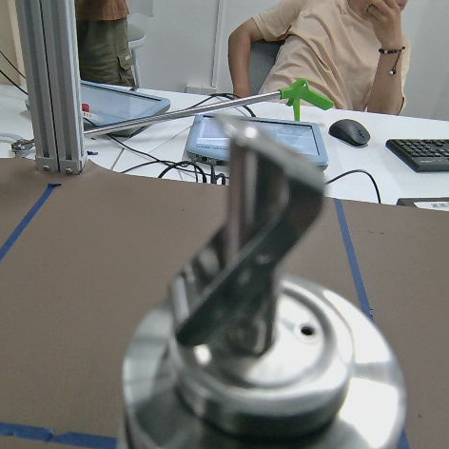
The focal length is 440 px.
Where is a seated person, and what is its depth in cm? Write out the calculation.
Location: (324, 43)
Edge pixels: (228, 57), (408, 57)
Size in the image = 408 − 228 = 180 px
Physical size ≈ 62.0 cm
Distance = focal length × physical size / size in the image = 440 × 62.0 / 180 = 151.6 cm
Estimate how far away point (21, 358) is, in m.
0.38
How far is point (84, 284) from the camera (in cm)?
45.8
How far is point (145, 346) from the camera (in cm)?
19.0
